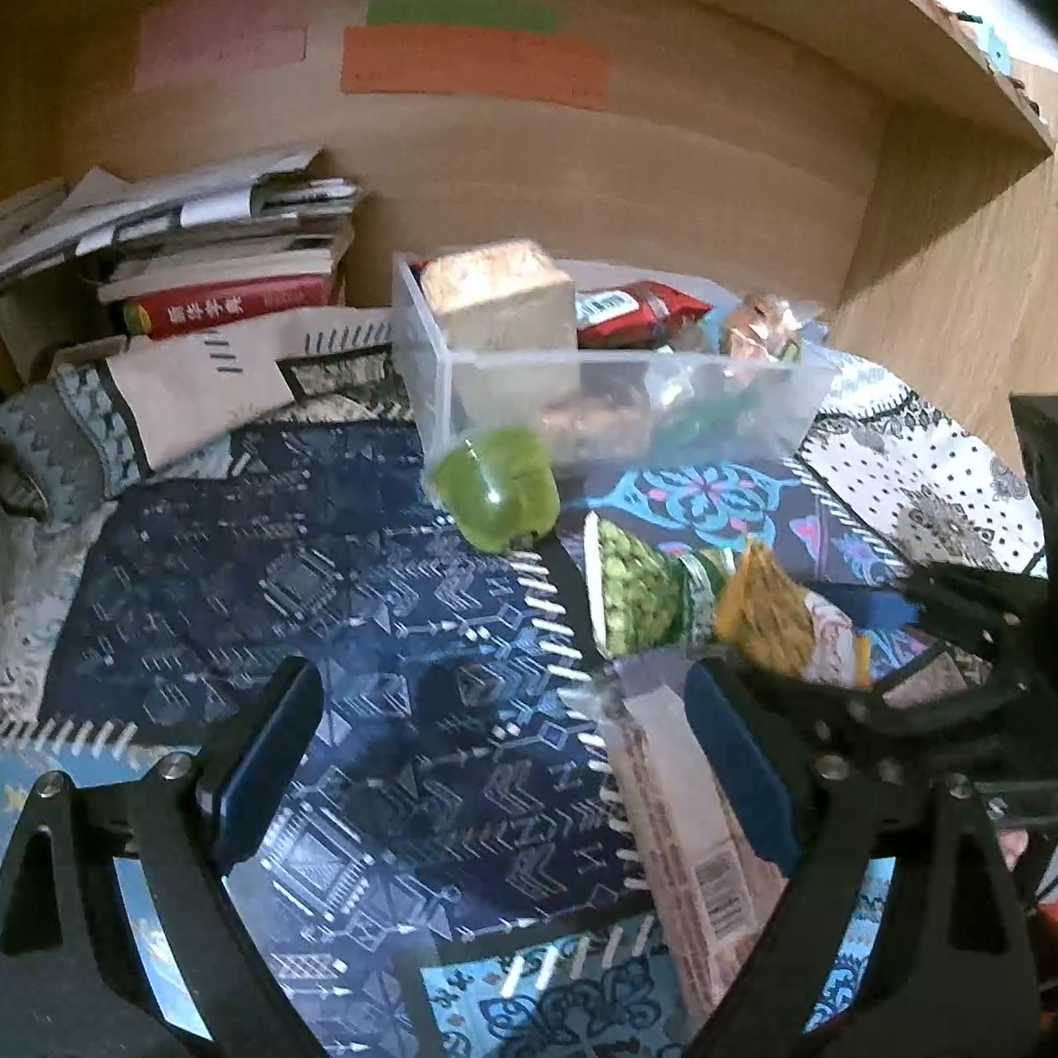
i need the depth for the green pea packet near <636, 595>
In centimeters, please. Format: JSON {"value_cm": 16.7}
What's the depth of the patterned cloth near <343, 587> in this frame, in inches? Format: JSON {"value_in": 7.2}
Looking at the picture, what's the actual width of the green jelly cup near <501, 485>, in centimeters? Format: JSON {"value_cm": 4.5}
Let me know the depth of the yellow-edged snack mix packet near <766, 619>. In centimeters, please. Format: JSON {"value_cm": 14.8}
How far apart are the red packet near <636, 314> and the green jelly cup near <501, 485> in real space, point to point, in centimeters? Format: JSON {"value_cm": 13.9}
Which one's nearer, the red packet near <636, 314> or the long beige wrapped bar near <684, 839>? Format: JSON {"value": "long beige wrapped bar"}
